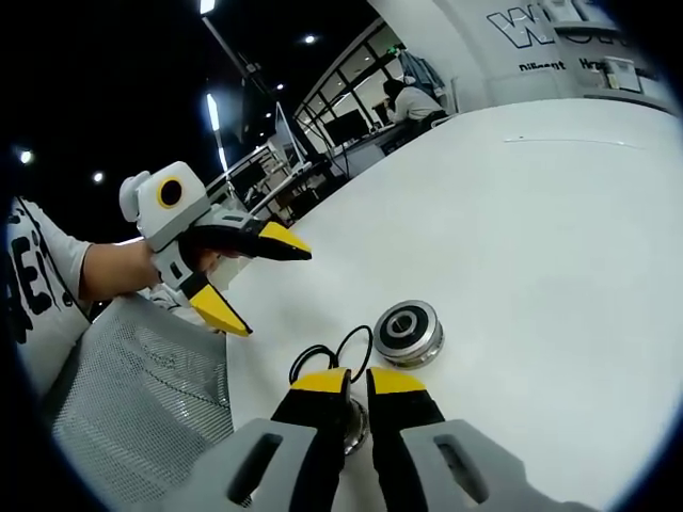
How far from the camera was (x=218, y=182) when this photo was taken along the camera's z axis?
4.46 metres

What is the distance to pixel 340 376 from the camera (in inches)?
3.65

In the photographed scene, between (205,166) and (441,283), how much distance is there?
17.306 ft

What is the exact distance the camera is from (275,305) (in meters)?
0.28

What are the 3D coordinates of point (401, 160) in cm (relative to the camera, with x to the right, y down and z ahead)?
(13.3, -26.9, 54.7)

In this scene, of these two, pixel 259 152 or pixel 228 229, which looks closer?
pixel 228 229

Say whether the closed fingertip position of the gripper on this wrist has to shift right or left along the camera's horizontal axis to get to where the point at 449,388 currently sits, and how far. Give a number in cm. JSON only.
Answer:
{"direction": "right", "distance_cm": 4.7}

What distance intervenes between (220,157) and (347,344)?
16.897 feet

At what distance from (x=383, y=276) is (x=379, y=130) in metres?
2.23

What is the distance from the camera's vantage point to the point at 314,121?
4309mm

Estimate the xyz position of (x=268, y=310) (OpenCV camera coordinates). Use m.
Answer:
(-0.111, 0.065, 0.283)

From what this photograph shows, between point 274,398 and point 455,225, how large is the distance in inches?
8.97

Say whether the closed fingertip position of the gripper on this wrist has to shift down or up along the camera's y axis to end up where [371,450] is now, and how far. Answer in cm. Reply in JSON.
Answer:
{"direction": "down", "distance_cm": 3.8}

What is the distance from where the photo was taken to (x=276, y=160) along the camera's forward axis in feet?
14.76

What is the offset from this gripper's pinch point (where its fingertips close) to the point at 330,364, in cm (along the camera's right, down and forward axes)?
(-1.9, 1.3, 2.9)

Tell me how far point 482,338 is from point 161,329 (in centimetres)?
35.7

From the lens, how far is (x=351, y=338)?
0.549 ft

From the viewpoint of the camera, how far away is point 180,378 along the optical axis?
180mm

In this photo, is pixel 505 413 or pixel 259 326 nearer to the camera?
pixel 505 413

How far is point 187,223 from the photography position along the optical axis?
17.4 centimetres

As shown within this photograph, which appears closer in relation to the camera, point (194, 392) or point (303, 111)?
point (194, 392)

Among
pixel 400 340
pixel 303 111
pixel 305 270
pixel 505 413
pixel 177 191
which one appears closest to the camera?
pixel 505 413

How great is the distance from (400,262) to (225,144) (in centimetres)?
482.5

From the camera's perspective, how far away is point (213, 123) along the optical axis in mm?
2465

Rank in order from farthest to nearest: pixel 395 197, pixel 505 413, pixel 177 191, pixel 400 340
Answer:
pixel 395 197 → pixel 177 191 → pixel 400 340 → pixel 505 413

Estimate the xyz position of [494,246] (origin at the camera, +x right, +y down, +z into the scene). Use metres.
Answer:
(0.114, -0.012, 0.154)

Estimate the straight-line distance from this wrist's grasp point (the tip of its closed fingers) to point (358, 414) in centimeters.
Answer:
3.1
